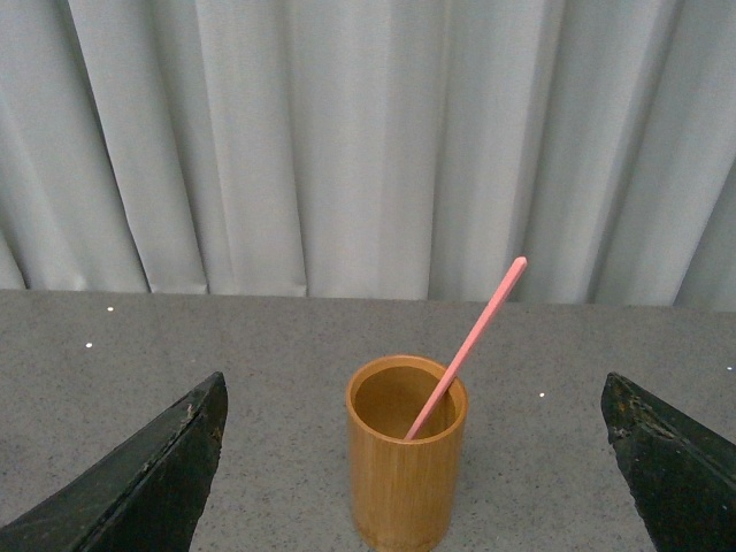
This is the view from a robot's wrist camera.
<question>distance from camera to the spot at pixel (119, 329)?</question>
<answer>57.5 cm</answer>
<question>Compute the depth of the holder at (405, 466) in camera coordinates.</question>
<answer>28.6 cm</answer>
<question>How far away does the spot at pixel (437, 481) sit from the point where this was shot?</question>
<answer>30.3 cm</answer>
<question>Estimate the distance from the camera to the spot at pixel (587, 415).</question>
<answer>45.9 cm</answer>
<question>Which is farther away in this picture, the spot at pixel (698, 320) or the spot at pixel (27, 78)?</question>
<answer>the spot at pixel (698, 320)</answer>
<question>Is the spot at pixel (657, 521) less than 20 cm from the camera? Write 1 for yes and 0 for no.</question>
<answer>1</answer>
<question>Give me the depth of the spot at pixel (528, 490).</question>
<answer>38.8 cm</answer>
